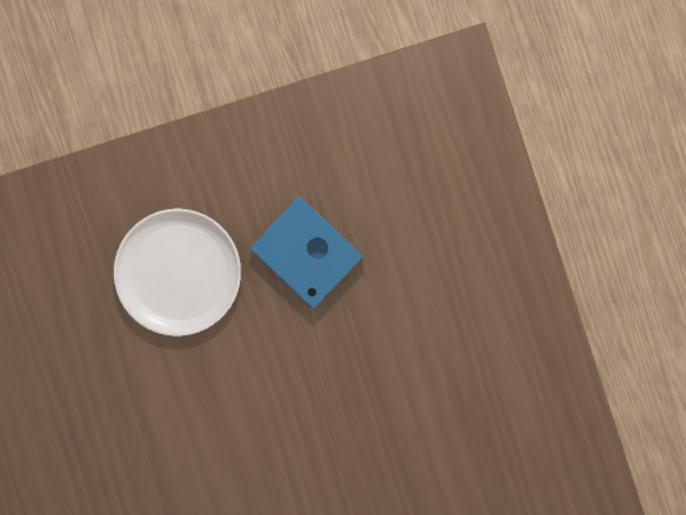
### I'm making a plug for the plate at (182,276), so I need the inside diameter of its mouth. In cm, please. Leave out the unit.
12.8

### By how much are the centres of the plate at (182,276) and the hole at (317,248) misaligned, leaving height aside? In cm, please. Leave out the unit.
14.9

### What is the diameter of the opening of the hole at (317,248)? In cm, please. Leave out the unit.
2.2

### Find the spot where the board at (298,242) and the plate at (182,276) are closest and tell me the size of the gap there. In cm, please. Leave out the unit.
1.4

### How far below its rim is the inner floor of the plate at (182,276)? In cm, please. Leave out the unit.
1.2

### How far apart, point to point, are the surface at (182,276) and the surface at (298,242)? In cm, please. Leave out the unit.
12.9

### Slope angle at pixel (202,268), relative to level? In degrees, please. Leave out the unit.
0

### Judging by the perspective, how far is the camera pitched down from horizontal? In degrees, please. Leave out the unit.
89

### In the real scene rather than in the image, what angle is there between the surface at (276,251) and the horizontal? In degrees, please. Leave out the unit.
0

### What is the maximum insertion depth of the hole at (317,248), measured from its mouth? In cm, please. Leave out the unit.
1.5

